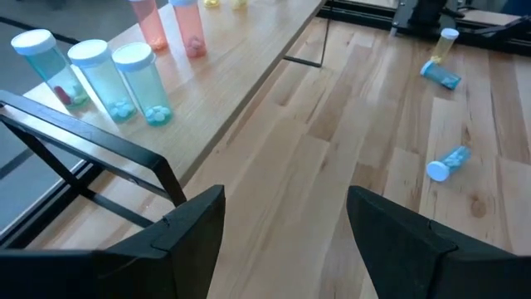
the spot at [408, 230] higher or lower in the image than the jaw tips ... lower
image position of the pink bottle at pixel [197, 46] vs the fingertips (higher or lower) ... higher
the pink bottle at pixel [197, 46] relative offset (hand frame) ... 8.3 centimeters left, 6.3 centimeters up and 20.2 centimeters forward
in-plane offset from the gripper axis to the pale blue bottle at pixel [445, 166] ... 21.5 centimeters right and 7.8 centimeters down
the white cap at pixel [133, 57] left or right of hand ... left
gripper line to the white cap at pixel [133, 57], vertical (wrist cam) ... 5.3 centimeters up
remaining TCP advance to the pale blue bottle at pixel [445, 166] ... 21.6 centimeters
